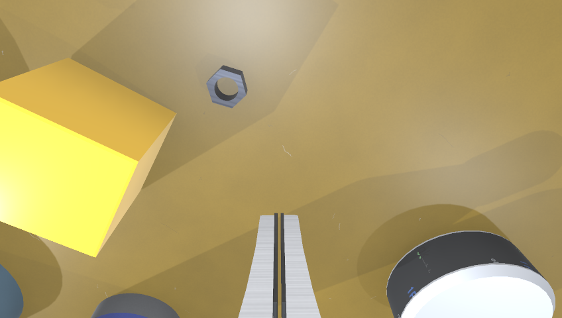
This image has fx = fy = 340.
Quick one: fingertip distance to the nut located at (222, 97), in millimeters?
83mm

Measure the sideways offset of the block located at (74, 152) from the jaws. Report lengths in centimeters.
left by 7.1cm

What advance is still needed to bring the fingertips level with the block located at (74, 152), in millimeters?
31mm

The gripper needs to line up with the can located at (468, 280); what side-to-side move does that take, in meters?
right by 0.096m

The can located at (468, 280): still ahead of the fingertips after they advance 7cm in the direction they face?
no

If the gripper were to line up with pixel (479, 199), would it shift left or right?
right

